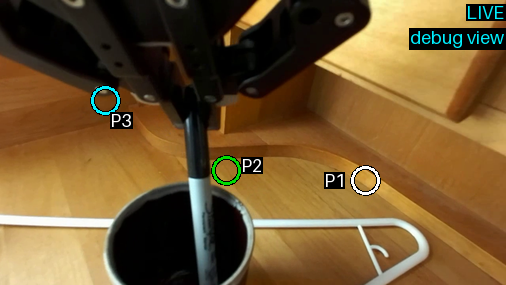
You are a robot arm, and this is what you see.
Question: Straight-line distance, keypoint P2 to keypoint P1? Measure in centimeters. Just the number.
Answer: 15.0

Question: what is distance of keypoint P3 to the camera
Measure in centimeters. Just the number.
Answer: 34.7

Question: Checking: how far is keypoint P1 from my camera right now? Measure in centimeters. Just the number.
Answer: 31.4

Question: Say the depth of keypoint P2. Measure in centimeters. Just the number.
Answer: 31.5

